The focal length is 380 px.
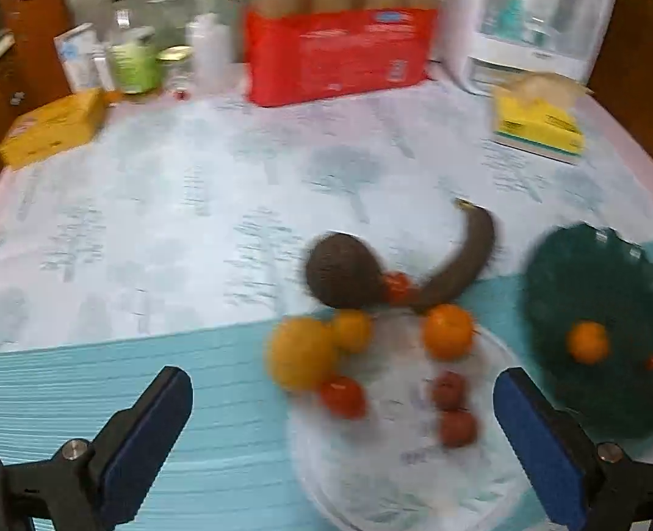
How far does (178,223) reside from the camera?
14.66 inches

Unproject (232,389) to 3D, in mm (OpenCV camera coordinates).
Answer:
(-74, 97, 278)

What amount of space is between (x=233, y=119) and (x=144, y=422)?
475 millimetres

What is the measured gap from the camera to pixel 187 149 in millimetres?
444

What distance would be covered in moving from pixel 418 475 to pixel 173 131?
1.633 feet

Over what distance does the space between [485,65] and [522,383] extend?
550 mm

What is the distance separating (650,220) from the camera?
0.39 m

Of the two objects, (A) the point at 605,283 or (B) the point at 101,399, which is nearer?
(B) the point at 101,399

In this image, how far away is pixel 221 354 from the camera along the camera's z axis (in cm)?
29.5

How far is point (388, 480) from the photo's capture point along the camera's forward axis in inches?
9.43

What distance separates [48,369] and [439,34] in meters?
0.73

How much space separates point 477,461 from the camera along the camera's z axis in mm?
244

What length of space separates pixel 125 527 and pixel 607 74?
2.49 m

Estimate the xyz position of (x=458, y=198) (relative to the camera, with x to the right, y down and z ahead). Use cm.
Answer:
(14.7, -7.5, 39.7)

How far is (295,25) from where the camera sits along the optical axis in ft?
1.26

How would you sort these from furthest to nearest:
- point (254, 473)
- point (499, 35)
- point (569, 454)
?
point (499, 35) → point (254, 473) → point (569, 454)

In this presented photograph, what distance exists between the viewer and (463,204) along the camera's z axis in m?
0.38

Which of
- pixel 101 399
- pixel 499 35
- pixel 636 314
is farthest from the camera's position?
pixel 499 35

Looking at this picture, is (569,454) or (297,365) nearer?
(569,454)

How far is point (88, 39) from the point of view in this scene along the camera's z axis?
0.45m

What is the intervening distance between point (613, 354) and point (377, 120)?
406mm

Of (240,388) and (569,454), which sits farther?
(240,388)

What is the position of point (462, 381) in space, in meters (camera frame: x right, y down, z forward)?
(0.101, 0.086, 0.257)
